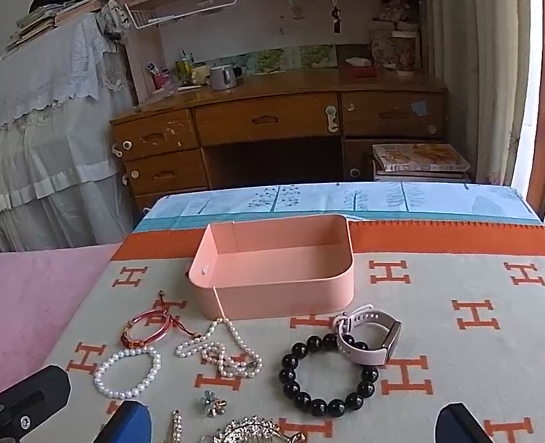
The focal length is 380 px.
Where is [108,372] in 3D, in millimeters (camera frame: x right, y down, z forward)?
(-183, 156, 362)

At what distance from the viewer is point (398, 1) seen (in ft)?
4.406

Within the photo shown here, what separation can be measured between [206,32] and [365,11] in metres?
0.718

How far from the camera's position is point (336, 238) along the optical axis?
486 millimetres

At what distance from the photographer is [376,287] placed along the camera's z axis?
0.412 metres

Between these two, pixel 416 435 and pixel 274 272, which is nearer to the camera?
pixel 416 435

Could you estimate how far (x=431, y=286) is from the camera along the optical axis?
0.399 meters

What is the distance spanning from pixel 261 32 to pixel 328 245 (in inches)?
57.10

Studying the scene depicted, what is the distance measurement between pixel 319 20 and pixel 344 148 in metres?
0.721

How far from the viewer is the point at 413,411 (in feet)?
0.880

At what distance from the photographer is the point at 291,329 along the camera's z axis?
377mm

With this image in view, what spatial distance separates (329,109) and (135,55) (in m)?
0.909

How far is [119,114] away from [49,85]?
365 millimetres

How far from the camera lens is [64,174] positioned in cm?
137.6

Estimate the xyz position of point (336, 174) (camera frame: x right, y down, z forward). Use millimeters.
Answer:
(250, -192, 1476)

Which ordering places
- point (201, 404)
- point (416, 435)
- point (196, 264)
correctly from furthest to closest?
point (196, 264), point (201, 404), point (416, 435)

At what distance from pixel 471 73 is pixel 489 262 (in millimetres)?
787

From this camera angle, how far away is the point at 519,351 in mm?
297

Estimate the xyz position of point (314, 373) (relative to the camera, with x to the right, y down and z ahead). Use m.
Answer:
(0.039, 0.138, 0.323)

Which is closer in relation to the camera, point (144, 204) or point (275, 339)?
point (275, 339)

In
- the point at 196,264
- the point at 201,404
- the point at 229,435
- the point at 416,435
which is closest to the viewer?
the point at 416,435

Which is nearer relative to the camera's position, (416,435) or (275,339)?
(416,435)

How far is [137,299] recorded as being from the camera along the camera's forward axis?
464mm
